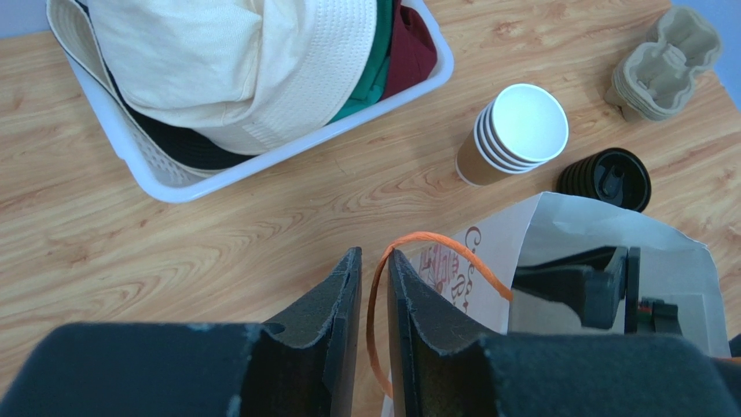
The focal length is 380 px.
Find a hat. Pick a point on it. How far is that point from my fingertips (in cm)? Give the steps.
Where the fingertips would meet: pixel (373, 260), depth ≈ 14.9 cm
Hat: pixel (240, 70), depth ≈ 30.7 cm
Forward = object depth - fingertip depth = 30.7 - 14.9 = 15.8 cm
Right of the fingertips ≈ -11.0 cm
Down from the fingertips ≈ -13.5 cm
Total distance = sqrt(forward^2 + right^2 + down^2) = sqrt(15.8^2 + (-11.0)^2 + (-13.5)^2) = 23.5 cm
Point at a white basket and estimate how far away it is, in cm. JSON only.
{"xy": [171, 184], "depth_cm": 34.7}
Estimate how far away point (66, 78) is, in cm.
43.8
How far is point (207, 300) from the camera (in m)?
0.410
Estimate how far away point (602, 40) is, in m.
0.622
